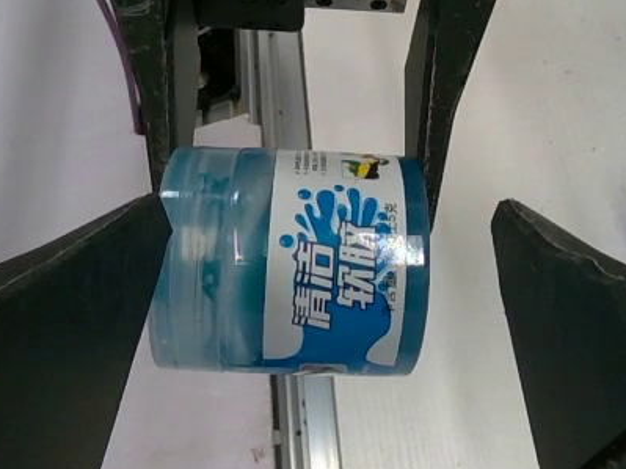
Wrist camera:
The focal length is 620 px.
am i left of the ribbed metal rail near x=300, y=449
Nope
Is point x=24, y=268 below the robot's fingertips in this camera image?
Yep
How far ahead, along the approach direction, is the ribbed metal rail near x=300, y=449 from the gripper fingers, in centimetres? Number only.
1.2
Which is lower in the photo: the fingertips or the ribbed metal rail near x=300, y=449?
The ribbed metal rail near x=300, y=449
